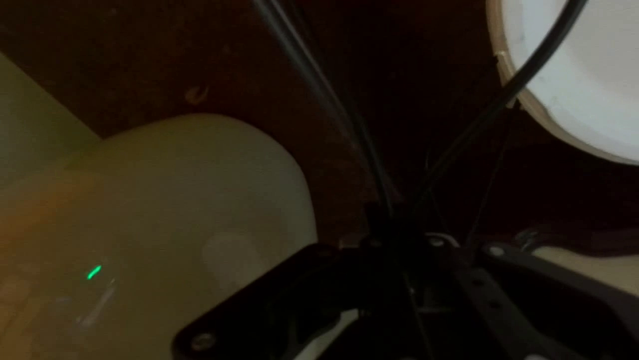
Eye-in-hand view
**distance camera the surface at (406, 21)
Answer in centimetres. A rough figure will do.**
Looks like 33 centimetres.

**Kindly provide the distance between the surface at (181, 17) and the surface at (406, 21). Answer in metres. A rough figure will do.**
0.19 metres

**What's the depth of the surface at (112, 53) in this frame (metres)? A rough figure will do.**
0.27 metres or so.

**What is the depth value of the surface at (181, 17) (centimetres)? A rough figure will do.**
Roughly 24 centimetres from the viewpoint.

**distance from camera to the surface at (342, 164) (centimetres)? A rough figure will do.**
30 centimetres from the camera.

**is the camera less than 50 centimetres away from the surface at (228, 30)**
yes

